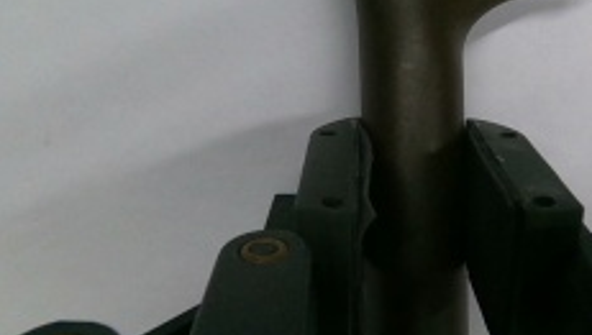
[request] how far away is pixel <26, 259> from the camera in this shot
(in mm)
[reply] Pixel <26, 259> appears at a camera distance of 112 mm.
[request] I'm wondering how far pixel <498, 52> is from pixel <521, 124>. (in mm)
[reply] The estimated distance from pixel <498, 52> to pixel <521, 124> is 15 mm.
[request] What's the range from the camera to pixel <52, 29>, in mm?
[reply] Pixel <52, 29> appears at a camera distance of 110 mm.
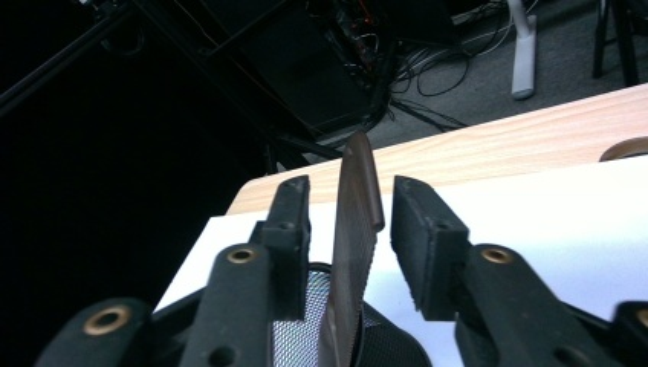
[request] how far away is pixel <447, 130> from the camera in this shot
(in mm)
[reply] Pixel <447, 130> appears at a camera distance of 1319 mm.
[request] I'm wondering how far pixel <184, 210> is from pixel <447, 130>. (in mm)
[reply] The estimated distance from pixel <184, 210> to pixel <447, 130> is 1083 mm.
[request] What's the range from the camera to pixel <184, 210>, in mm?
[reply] Pixel <184, 210> appears at a camera distance of 1292 mm.
